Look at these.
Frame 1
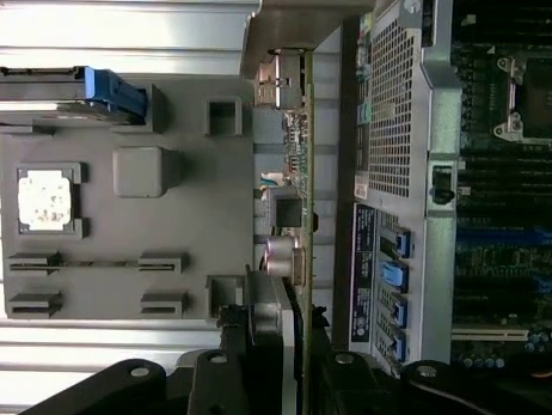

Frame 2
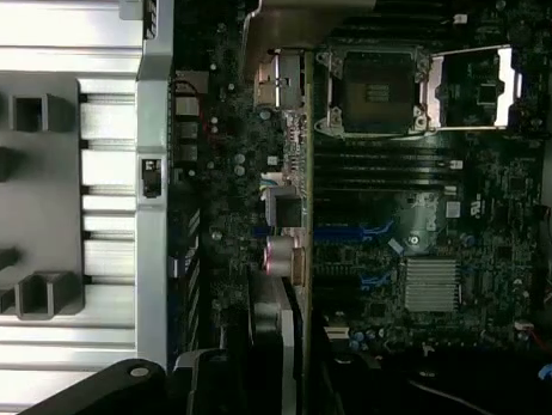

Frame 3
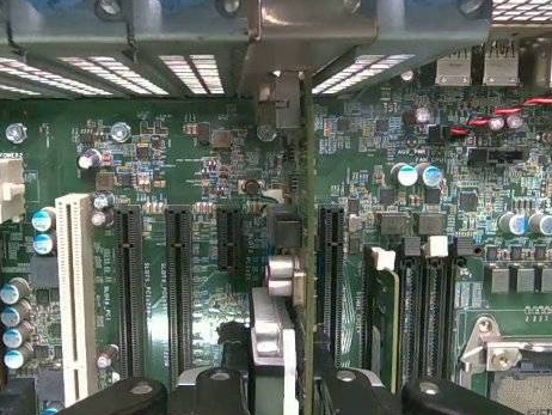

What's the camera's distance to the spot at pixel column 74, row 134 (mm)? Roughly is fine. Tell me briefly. It's 183 mm away.
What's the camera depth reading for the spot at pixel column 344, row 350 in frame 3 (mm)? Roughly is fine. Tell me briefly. About 202 mm from the camera.
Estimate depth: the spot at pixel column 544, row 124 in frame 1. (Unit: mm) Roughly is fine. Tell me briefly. 400 mm or so.
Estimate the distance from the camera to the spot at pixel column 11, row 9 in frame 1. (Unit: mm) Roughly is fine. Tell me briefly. Around 382 mm.
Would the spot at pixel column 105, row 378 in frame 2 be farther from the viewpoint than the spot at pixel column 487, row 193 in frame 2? No
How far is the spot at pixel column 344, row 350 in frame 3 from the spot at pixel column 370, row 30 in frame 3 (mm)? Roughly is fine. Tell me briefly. Looks like 152 mm.
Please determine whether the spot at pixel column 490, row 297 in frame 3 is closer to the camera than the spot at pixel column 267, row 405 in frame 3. No
